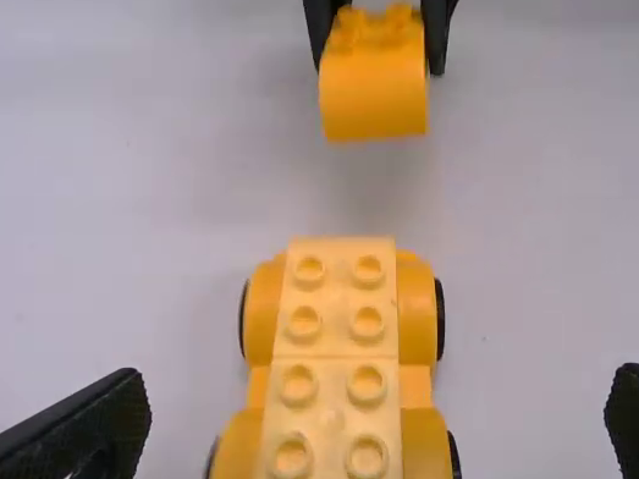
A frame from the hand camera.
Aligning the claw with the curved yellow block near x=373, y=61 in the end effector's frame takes 0.2 cm to the left and 5.2 cm up.
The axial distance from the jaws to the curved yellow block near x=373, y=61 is 8.0 cm.
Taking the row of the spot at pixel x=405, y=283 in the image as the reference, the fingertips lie below it.
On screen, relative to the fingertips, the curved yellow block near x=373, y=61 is higher.
